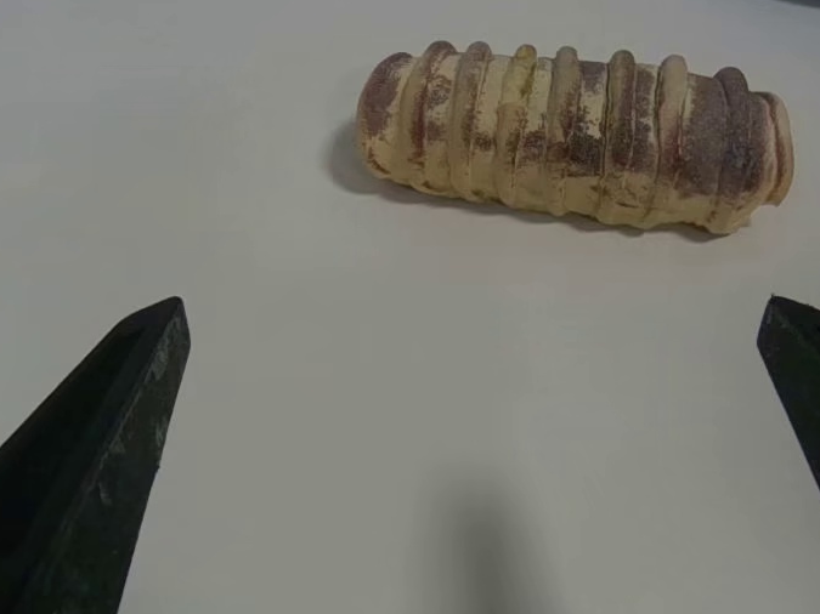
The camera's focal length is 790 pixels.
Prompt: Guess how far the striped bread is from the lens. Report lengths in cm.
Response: 24.7 centimetres.

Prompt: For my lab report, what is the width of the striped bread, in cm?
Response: 5.2 centimetres.

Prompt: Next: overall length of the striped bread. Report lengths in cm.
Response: 14.3 centimetres.

